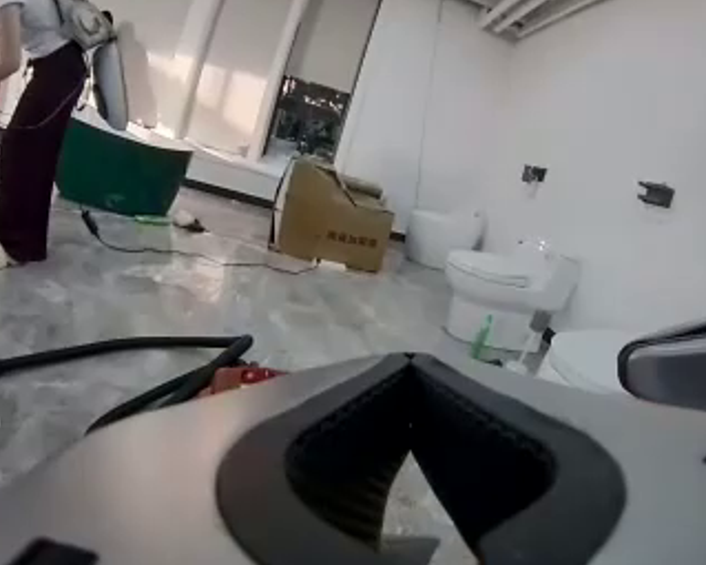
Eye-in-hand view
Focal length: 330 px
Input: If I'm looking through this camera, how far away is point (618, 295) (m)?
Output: 1.482m
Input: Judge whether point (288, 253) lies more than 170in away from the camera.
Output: no
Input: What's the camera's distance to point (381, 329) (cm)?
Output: 175.6cm
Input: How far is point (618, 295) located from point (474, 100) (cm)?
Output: 246.1cm
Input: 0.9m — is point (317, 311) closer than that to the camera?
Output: no
